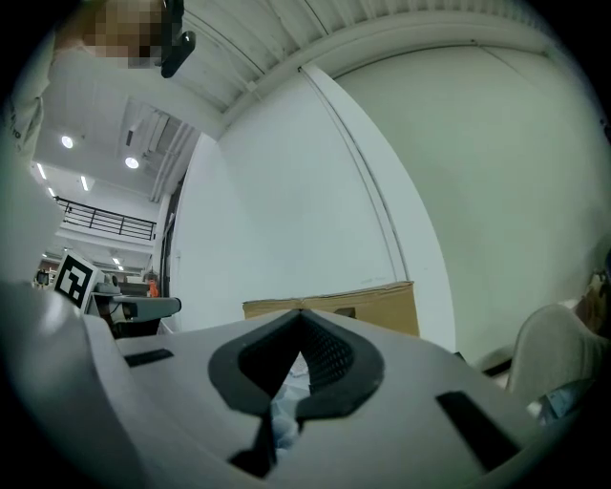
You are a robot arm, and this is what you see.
quick q: pixel column 208, row 177 farther from cam than pixel column 356, row 245? Write 1 for yes and 0 for no. 1
Pixel column 431, row 194 farther than pixel column 381, row 295 by, in m? Number only. 0.141
Say which is nearer to the lens: pixel column 391, row 296 or pixel column 389, row 168. pixel column 391, row 296
please estimate depth for pixel column 311, row 230
(Unit: m) Number only. 0.484
What's the length of the vector from pixel column 311, row 230 to pixel column 208, row 177, in m? Number only. 1.353
